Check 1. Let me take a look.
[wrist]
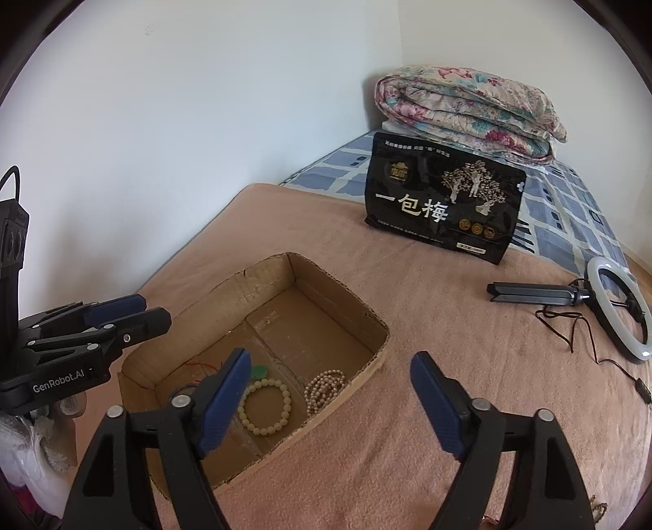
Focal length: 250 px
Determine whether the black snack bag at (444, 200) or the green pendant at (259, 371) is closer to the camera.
The green pendant

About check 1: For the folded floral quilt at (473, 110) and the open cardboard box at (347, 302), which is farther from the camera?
The folded floral quilt

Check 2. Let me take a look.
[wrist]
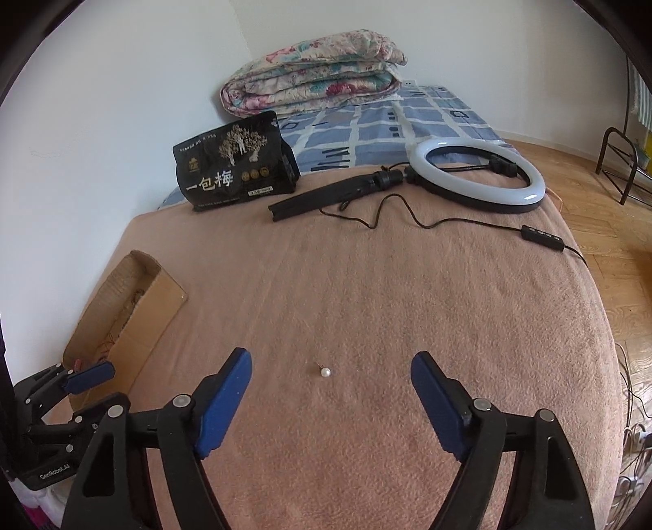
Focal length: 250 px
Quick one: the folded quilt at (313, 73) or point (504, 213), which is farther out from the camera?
The folded quilt at (313, 73)

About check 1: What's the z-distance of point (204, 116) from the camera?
16.0 in

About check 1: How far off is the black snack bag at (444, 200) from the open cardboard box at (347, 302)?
8.8 in

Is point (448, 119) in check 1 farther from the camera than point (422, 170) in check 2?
Yep

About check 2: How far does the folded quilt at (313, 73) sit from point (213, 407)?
42.5 in

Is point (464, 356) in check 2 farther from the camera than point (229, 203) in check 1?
Nope

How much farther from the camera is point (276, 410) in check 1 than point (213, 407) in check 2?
6.1 in

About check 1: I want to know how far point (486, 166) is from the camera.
11.1 in

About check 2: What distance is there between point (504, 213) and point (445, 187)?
3.8 in

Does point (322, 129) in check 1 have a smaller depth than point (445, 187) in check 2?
Nope

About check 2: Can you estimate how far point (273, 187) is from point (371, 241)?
8.8 in

